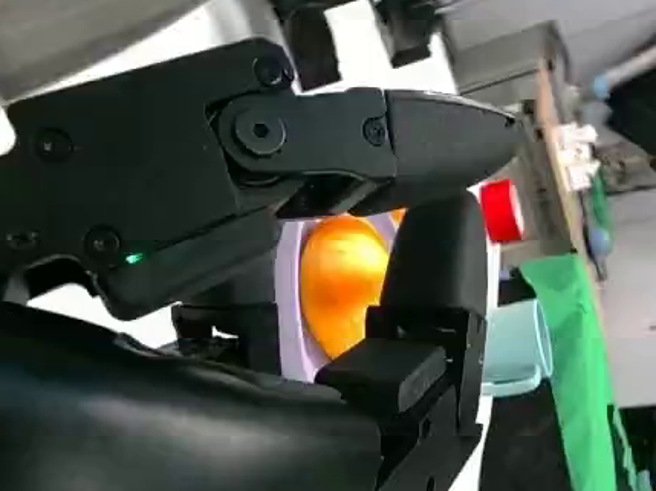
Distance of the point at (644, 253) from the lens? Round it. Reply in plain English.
The camera is 2.9 metres from the point at (644, 253).
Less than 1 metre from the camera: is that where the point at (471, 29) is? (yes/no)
No
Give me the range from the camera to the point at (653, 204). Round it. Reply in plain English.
The camera is 3.2 metres from the point at (653, 204).
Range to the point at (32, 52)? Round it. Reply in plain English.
Looks like 1.2 metres.
